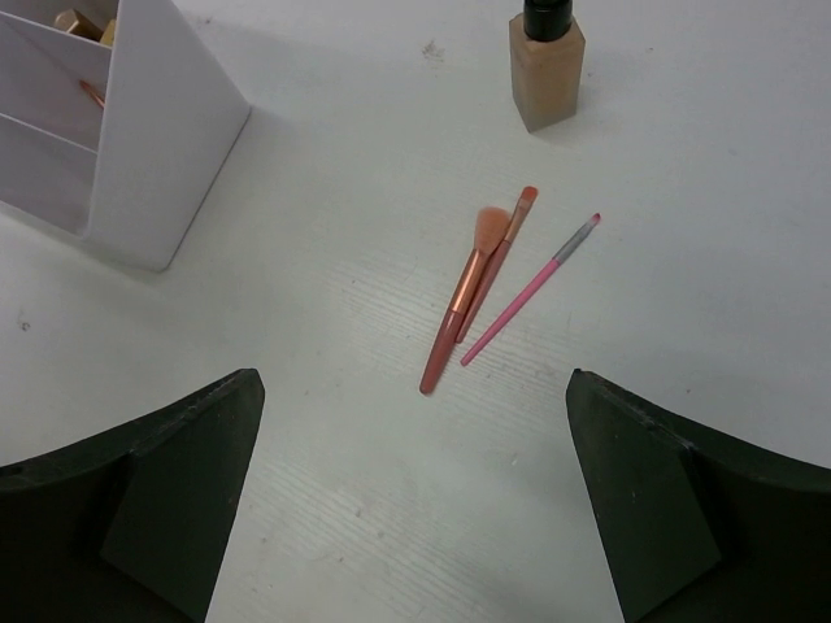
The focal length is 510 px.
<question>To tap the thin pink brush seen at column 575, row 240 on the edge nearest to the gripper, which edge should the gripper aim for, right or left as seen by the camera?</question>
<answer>left</answer>
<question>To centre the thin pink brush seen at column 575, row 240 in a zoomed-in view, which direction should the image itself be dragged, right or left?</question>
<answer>left</answer>
